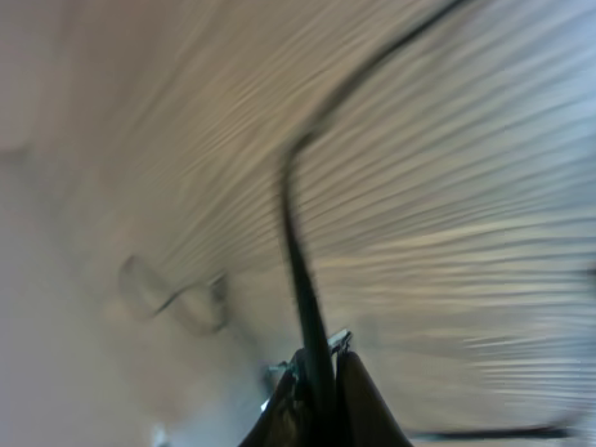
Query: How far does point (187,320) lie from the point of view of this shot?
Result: 61.3 cm or so.
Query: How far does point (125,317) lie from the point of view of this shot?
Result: 85.8 cm or so.
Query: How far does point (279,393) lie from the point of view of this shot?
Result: 7.2 cm or so.
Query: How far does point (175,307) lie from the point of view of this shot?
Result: 63.0 cm or so.
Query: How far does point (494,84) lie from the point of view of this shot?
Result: 19.5 cm or so.
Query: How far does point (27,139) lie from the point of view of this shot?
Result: 91.2 cm or so.
